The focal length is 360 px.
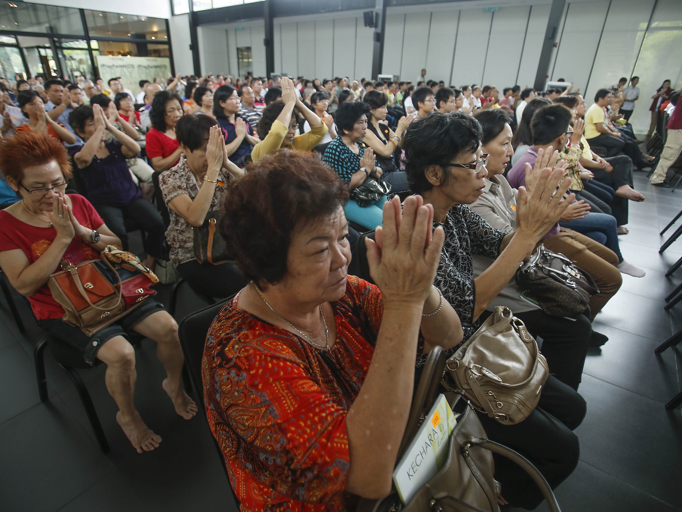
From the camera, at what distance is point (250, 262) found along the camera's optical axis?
901mm

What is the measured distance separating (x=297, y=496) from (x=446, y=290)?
878mm

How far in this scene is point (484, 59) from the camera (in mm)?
12765

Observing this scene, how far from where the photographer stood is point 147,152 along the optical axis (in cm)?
329

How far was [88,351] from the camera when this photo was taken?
1.52 metres

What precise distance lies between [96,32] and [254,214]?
16.9 metres

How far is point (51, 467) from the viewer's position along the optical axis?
1.56m

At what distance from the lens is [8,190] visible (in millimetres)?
2310

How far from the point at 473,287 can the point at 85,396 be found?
5.69 ft

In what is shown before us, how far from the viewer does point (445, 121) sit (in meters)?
1.57

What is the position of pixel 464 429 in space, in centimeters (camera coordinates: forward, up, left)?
(97, -45, -32)

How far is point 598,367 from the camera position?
2.37 m

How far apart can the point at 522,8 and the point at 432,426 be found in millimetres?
14544

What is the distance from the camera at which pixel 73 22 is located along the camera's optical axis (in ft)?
39.5

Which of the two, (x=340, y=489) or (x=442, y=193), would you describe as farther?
(x=442, y=193)

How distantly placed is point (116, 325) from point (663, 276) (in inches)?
169

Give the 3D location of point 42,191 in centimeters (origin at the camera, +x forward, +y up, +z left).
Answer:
(156, 29, 136)

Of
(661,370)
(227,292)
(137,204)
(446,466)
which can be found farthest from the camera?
(137,204)

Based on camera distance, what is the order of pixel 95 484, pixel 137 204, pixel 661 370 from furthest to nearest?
pixel 137 204, pixel 661 370, pixel 95 484

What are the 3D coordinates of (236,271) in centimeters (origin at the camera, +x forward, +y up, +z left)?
(199, -9, 59)

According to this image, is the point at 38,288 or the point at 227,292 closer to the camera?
the point at 38,288

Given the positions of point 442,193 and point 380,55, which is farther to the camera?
point 380,55

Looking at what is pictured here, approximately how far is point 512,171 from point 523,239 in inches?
61.2
